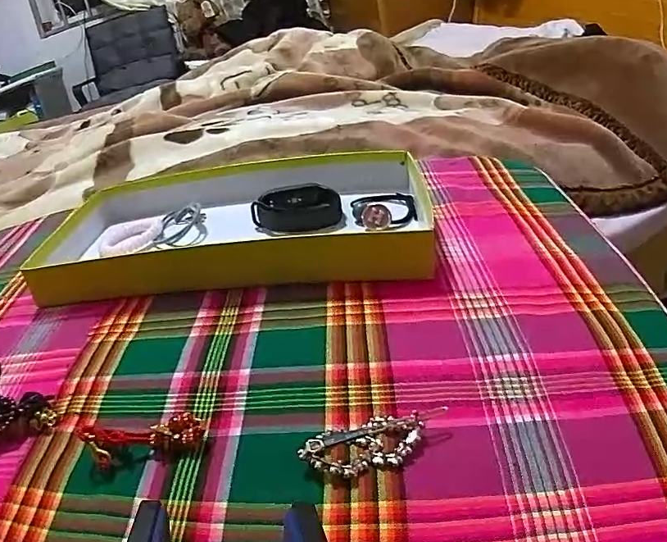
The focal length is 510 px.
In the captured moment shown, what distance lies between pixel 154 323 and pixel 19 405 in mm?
96

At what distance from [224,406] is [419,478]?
0.314ft

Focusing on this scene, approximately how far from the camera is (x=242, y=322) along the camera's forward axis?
27.9cm

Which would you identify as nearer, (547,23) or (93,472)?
(93,472)

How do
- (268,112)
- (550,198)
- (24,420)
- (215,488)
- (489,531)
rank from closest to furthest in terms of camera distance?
1. (489,531)
2. (215,488)
3. (24,420)
4. (550,198)
5. (268,112)

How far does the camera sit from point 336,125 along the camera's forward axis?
836mm

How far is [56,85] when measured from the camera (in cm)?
223.8

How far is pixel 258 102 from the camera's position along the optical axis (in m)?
1.131

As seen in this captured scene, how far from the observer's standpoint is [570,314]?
0.862 ft

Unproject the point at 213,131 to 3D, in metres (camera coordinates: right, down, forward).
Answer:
(-0.202, -0.257, 0.872)

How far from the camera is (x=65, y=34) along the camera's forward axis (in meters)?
2.287

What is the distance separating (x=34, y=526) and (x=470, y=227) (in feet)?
1.078

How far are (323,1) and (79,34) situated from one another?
1.297 meters

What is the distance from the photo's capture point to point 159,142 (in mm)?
877

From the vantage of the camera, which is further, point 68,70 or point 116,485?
point 68,70

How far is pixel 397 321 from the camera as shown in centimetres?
26.8

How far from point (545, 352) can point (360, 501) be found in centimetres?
12.5

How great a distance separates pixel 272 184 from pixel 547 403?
0.970 ft

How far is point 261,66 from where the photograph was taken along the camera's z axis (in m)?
1.354

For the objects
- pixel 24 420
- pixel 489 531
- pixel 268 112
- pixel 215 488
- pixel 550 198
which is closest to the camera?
pixel 489 531

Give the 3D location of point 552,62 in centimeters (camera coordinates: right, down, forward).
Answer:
(43.8, -42.1, 86.2)

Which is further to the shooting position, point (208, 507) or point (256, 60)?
point (256, 60)

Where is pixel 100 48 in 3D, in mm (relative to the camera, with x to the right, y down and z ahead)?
(-1118, -1240, 2282)
